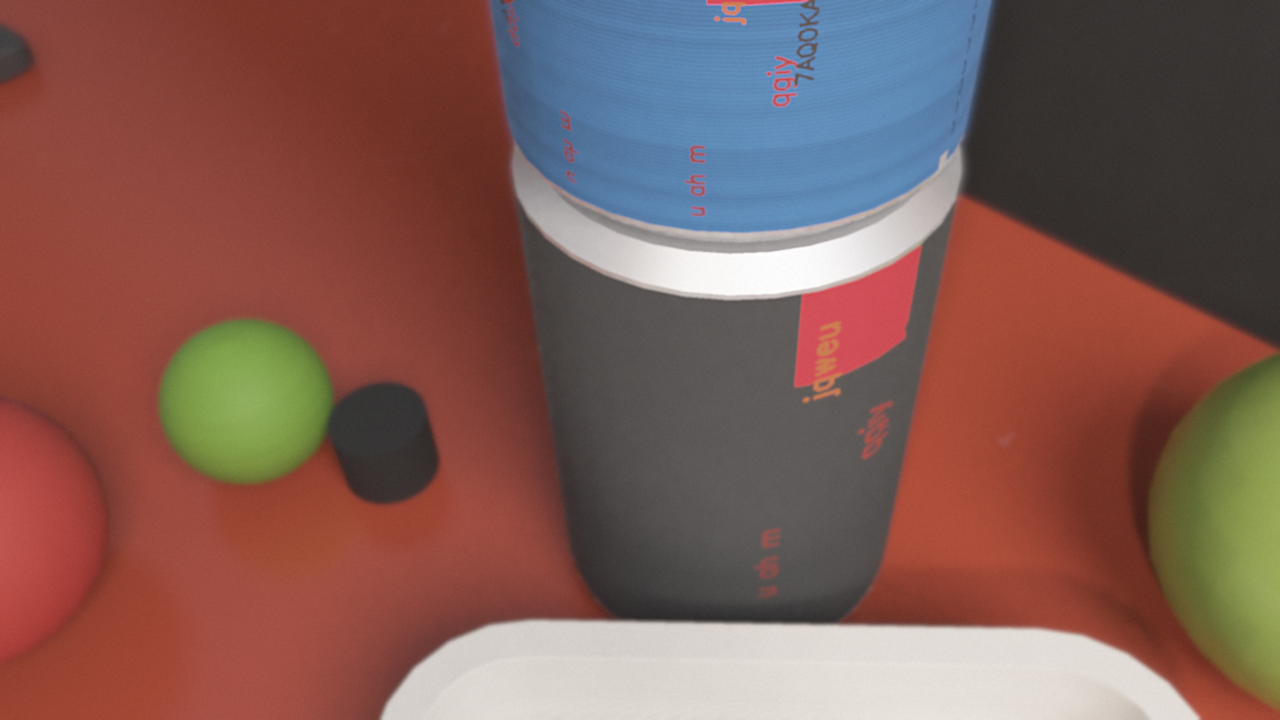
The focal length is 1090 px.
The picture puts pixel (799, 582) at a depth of 0.212m.
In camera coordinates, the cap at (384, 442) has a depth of 0.255m.
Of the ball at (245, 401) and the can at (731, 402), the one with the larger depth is the ball.
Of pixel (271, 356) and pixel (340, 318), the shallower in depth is pixel (271, 356).
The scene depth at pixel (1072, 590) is 0.241m.
